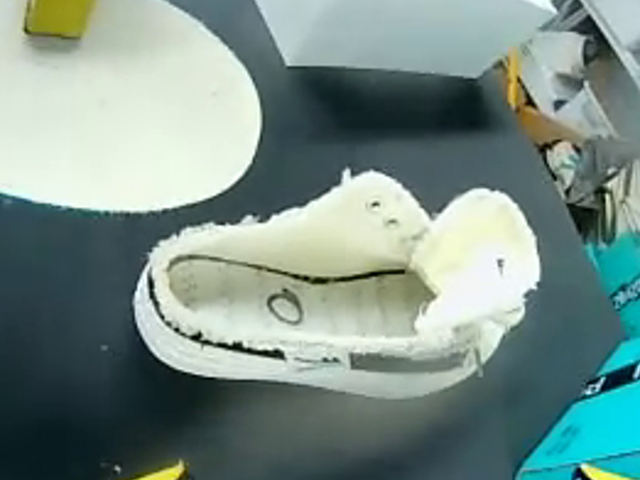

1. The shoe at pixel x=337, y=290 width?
Approximately 4.9 inches.
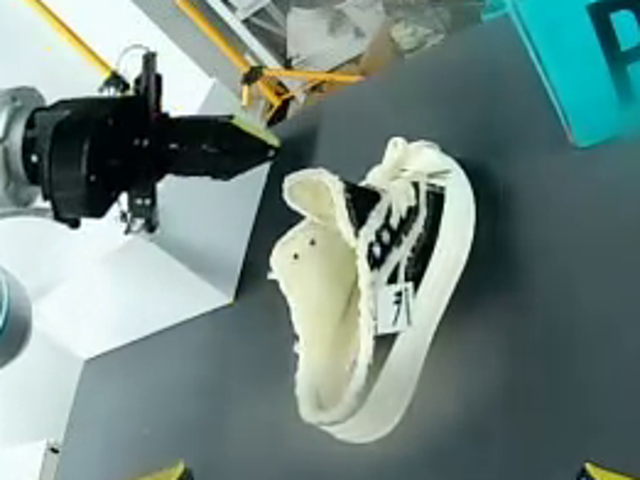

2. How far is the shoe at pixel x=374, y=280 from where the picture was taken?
Roughly 13.4 inches.
